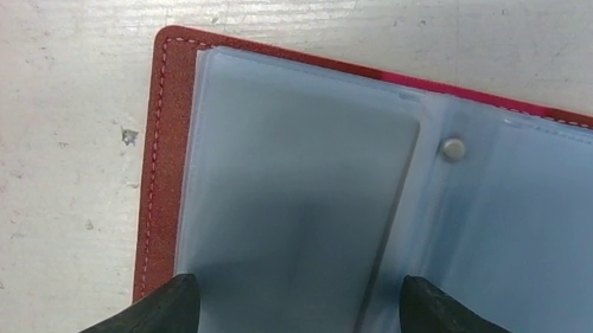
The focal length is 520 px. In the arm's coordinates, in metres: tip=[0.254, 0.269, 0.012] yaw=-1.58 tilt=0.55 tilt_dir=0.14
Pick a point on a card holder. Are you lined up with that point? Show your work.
Card holder: pixel (365, 181)
Spot straight below the gripper: (298, 283)
Gap right in the image ≈ 0.019 m
Gap up in the image ≈ 0.031 m
Image right, in the arm's axes = (cos(yaw), sin(yaw)) = (cos(-1.58), sin(-1.58)) = (-0.009, -1.000)
Image up, in the arm's axes = (-sin(yaw), cos(yaw)) = (1.000, -0.009)
Move = gap right × image right + gap up × image up = 0.019 × (-0.009, -1.000) + 0.031 × (1.000, -0.009) = (0.031, -0.019) m
Target = tip + move = (0.254, 0.269) + (0.031, -0.019) = (0.285, 0.250) m
Length of the move = √(0.031² + (-0.019)²) = 0.036 m
Lined up (within 0.02 m)? 0.036 ≥ 0.02, so no
